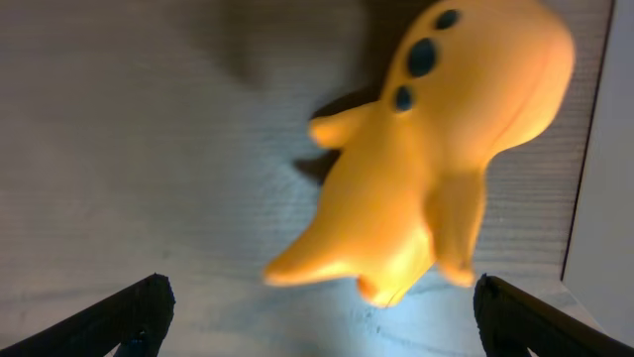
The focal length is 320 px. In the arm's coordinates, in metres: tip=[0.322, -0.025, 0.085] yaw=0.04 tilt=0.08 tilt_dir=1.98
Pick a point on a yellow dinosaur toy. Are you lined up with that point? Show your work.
Yellow dinosaur toy: at (470, 100)
Where the gripper would land: (321, 205)
Offset right in the picture: about 0.049 m
Offset up in the picture: about 0.051 m
Picture right, in the arm's axes = (cos(yaw), sin(yaw)) = (cos(0.04), sin(0.04)) = (0.999, 0.040)
Picture up, in the arm's axes = (-sin(yaw), cos(yaw)) = (-0.040, 0.999)
Move = offset right * picture right + offset up * picture up = 0.049 * (0.999, 0.040) + 0.051 * (-0.040, 0.999) = (0.047, 0.053) m
Goal = tip + move = (0.322, -0.025) + (0.047, 0.053) = (0.369, 0.028) m
Length of the move = sqrt(0.047^2 + 0.053^2) = 0.071 m
Lined up (within 0.02 m)? 0.071 >= 0.02, so no
